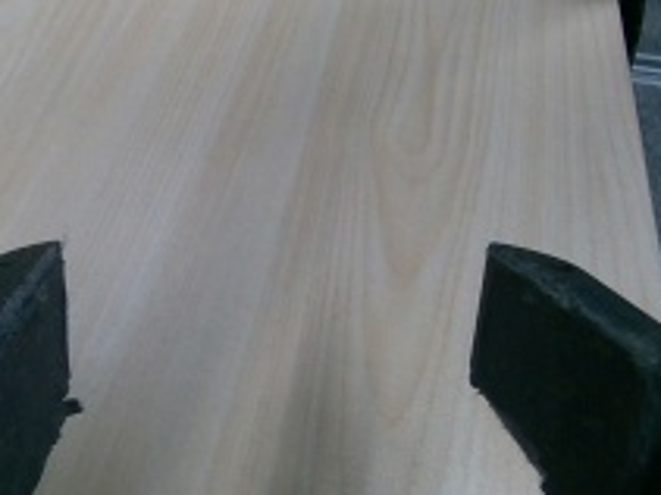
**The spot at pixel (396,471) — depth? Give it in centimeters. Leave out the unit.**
15.9

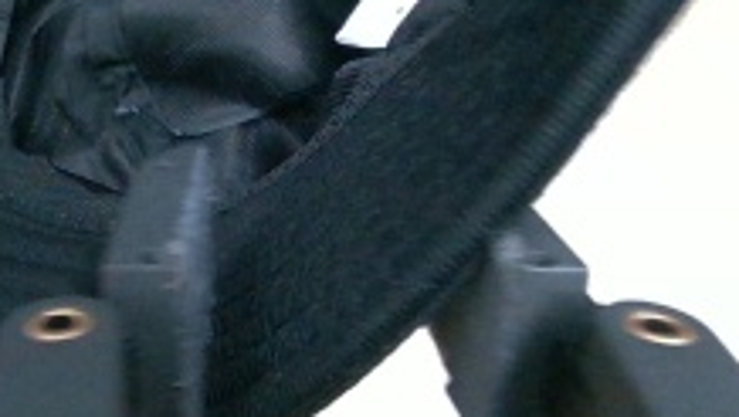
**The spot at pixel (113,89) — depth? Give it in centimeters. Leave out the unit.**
22.4

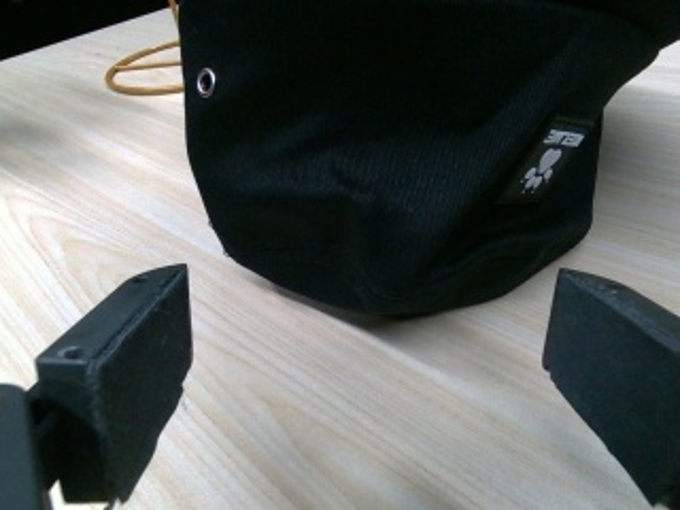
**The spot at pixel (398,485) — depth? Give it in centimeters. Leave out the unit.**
12.9

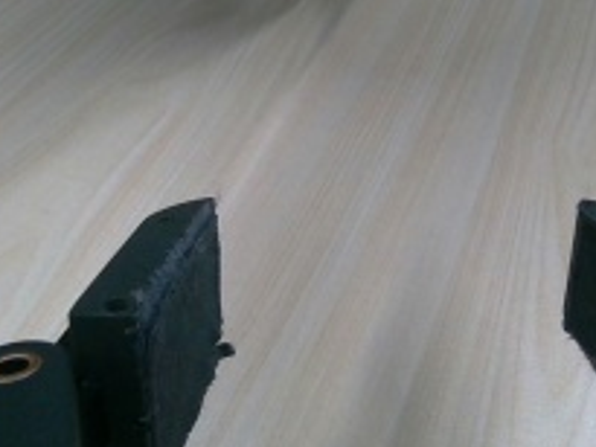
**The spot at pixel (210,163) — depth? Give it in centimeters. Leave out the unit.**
23.0

